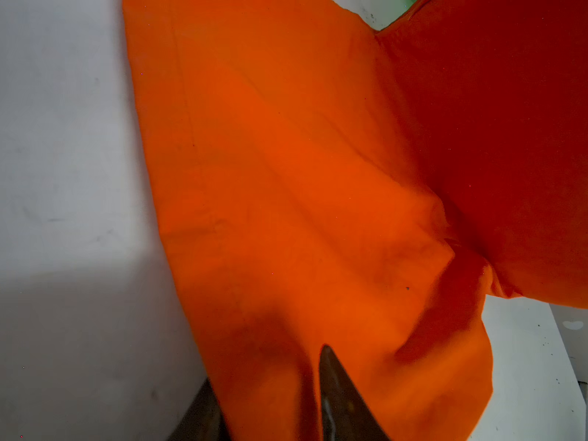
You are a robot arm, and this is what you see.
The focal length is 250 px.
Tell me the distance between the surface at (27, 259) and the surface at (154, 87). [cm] The actual distance between the surface at (27, 259) and the surface at (154, 87) is close to 6.8 centimeters.
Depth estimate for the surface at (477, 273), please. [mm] The surface at (477, 273) lies at roughly 208 millimeters from the camera.
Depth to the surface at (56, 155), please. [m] In camera coordinates, the surface at (56, 155) has a depth of 0.074 meters.
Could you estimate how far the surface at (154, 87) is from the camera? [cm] In this image, the depth of the surface at (154, 87) is roughly 9.1 centimeters.
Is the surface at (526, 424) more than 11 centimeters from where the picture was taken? Yep.
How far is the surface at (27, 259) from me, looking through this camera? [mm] Measured from the camera, the surface at (27, 259) is 65 millimeters away.
